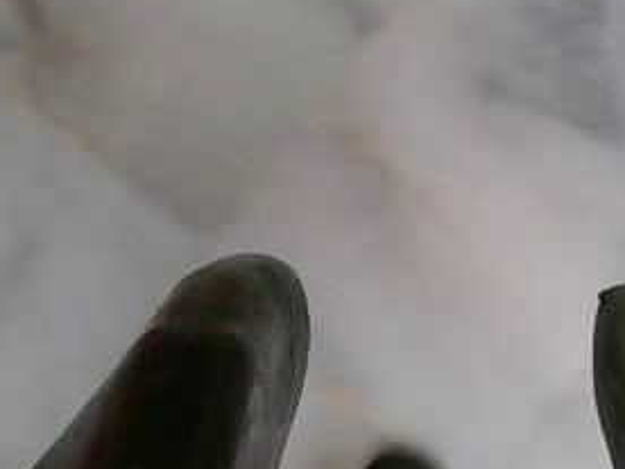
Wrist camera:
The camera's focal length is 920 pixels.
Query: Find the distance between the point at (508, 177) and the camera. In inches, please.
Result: 26.4in
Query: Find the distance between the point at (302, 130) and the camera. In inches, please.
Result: 26.8in
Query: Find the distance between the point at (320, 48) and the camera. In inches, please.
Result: 27.0in
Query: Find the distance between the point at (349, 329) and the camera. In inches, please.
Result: 26.0in
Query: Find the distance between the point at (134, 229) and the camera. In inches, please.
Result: 26.6in
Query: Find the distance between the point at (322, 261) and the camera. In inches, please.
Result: 26.3in
